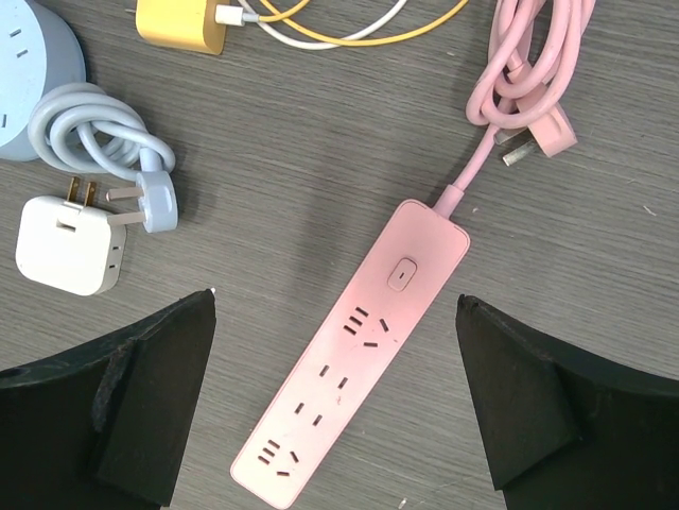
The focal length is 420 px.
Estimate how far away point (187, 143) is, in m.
0.264
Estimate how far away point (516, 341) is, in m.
0.098
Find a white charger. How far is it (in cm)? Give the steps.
Location: (69, 244)
Endpoints: (20, 225), (125, 245)
Size in the image = √((125 − 20)² + (245 − 225)²) = 107 px
Physical size ≈ 6.7 cm
Distance from the camera = focal length × physical size ÷ size in the image = 420 × 6.7 ÷ 107 = 26.3 cm
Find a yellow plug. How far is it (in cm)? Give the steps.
Location: (171, 23)
Endpoints: (137, 27), (225, 27)
Size in the image = 225 − 137 = 88 px
Physical size ≈ 4.9 cm
Distance from the camera = focal length × physical size ÷ size in the image = 420 × 4.9 ÷ 88 = 23.4 cm
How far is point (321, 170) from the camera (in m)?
0.254
